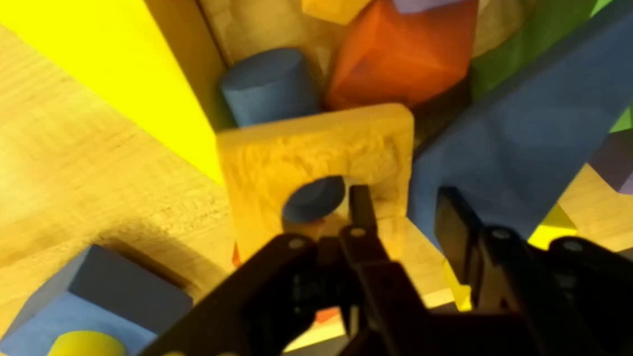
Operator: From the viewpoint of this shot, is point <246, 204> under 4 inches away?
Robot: No.
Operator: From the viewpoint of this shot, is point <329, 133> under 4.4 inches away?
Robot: No.
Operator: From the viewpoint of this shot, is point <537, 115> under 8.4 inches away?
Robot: Yes.
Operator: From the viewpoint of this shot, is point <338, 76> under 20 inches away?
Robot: Yes.
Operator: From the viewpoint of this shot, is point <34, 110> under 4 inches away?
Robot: No.
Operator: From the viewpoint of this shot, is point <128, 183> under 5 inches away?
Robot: No.
